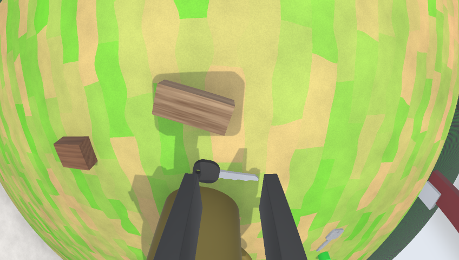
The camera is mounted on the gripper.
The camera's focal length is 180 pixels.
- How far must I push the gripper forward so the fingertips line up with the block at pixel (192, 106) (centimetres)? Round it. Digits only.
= 4
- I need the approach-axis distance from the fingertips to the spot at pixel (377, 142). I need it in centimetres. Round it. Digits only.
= 5
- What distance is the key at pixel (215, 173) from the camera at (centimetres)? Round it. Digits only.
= 13
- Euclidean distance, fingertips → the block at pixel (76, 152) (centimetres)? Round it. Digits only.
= 13
